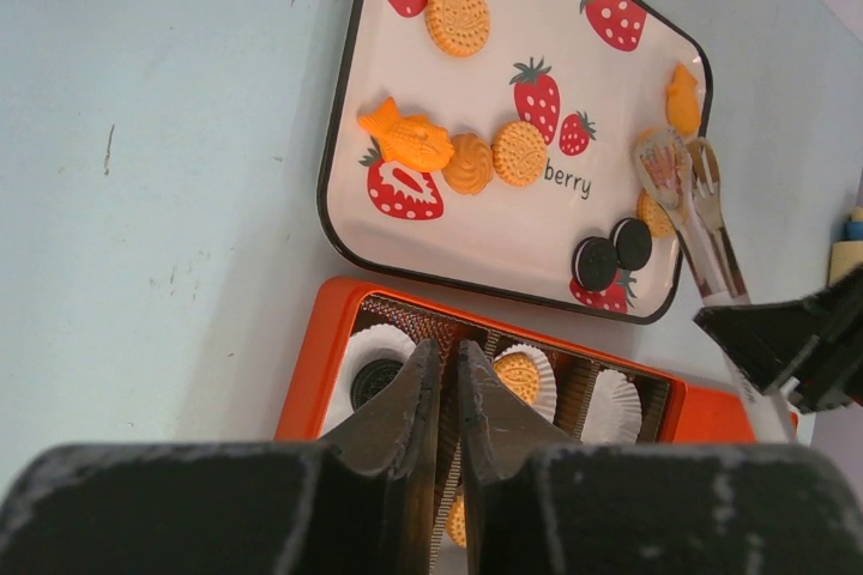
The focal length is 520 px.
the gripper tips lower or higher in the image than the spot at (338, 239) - lower
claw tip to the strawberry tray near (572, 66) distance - 34.0 cm
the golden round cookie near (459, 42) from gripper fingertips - 26.7 cm
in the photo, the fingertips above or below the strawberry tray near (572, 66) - below
